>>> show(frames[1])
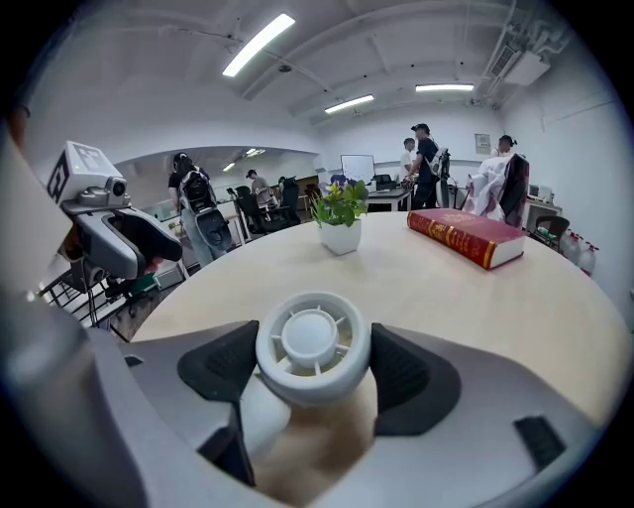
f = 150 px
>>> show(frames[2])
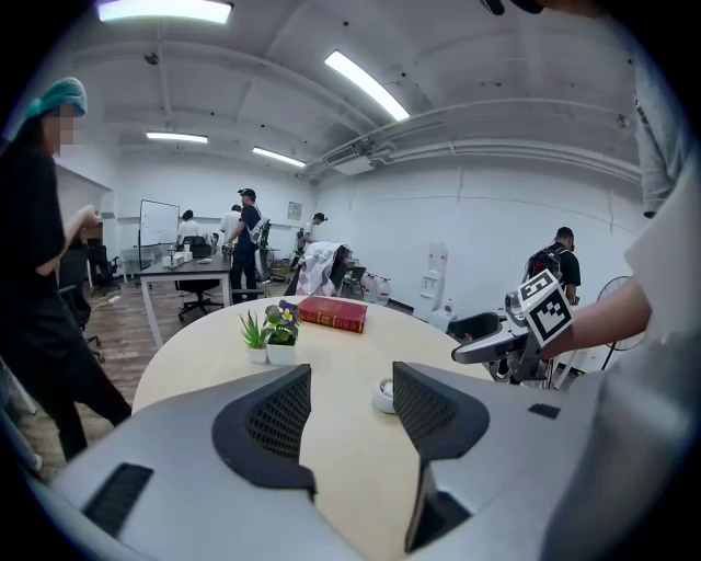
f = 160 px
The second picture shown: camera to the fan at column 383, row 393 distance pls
It's roughly 28 centimeters from the lens.
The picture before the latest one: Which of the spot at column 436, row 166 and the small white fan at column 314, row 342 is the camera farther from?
The spot at column 436, row 166 lies farther out.
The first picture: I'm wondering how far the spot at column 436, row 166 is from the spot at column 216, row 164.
Around 606 centimeters, point to point.
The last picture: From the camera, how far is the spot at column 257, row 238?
The camera is 216 centimeters from the spot at column 257, row 238.
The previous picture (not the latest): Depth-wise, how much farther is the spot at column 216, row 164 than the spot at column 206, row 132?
Approximately 204 centimeters.
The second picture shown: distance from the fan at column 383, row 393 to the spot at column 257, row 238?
Close to 248 centimeters.
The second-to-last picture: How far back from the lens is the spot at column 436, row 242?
The depth is 30 centimeters.
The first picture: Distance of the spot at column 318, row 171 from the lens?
Roughly 538 centimeters.
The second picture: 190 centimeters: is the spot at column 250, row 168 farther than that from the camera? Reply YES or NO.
YES.
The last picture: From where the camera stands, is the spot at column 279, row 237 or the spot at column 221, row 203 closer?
The spot at column 221, row 203, it seems.
